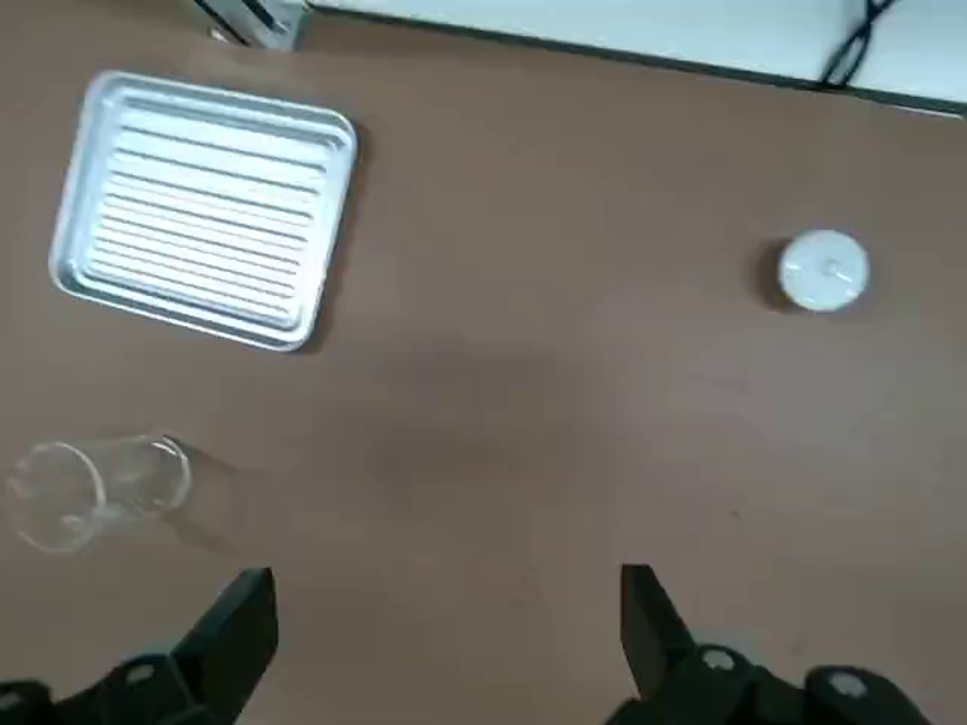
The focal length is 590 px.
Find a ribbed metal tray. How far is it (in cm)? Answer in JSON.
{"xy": [206, 192], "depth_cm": 50.2}
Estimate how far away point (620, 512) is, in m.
0.434
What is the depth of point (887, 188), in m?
0.404
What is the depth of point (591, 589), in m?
0.437
